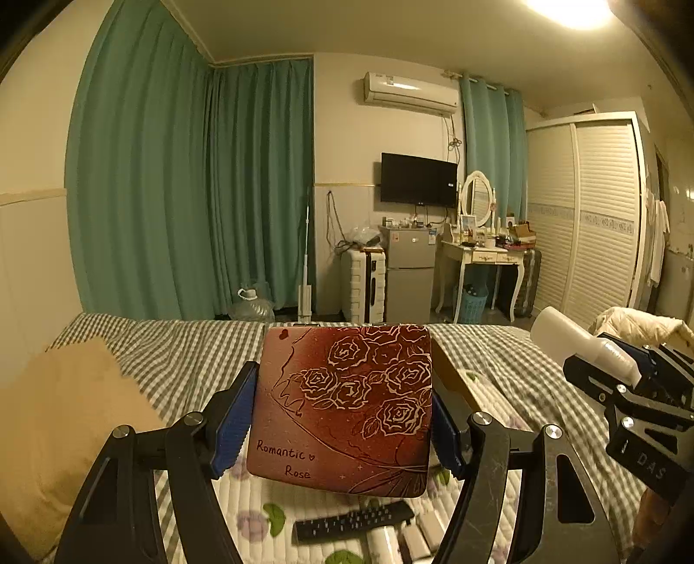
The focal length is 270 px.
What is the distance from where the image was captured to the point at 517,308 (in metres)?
2.157

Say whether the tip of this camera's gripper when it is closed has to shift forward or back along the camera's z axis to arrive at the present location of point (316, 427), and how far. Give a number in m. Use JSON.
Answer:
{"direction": "back", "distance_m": 0.045}

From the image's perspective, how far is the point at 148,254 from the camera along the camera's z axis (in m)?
1.134

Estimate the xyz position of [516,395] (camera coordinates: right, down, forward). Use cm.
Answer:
(34.6, 18.9, 40.0)

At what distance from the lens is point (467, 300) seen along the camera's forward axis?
202.6cm

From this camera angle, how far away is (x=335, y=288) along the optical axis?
7.752ft

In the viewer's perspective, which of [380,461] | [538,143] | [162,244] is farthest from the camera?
[538,143]

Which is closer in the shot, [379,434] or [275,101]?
[379,434]

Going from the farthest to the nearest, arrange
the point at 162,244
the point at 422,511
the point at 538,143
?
the point at 538,143 → the point at 162,244 → the point at 422,511

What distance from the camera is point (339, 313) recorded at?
7.929ft

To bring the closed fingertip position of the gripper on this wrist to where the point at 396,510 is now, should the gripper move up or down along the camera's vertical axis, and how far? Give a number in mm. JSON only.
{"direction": "down", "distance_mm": 237}

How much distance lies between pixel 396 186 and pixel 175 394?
2156 millimetres

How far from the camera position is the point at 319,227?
2202 mm

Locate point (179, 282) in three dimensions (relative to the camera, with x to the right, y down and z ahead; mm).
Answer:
(-998, -95, 1502)

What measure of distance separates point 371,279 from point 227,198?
1396mm

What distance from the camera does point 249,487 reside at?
278 mm

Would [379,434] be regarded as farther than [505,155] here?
No

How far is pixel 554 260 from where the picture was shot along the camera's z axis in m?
1.895

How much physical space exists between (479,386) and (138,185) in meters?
1.563

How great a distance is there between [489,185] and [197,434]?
269.3 centimetres

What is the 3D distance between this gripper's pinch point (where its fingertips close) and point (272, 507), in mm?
279

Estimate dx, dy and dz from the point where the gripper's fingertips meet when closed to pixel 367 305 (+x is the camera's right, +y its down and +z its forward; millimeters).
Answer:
(238, 30, 1874)

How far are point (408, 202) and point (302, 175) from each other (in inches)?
36.65

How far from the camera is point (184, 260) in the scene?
5.213 ft

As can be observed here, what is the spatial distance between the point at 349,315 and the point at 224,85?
235.2cm

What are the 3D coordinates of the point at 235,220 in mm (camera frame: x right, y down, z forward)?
(-861, -659, 2132)
